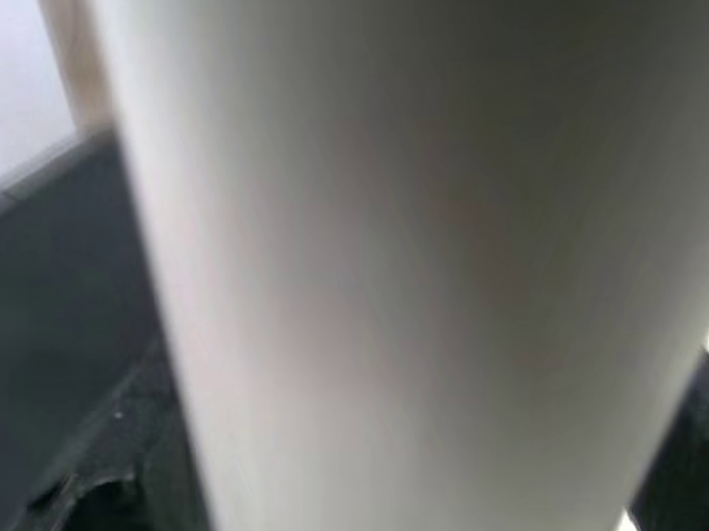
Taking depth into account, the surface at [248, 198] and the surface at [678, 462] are six centimetres apart.
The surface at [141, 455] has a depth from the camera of six centimetres.
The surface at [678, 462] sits seven centimetres from the camera.
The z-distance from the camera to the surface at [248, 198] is five centimetres.
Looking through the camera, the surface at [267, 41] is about five centimetres away.
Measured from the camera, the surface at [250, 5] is five centimetres away.
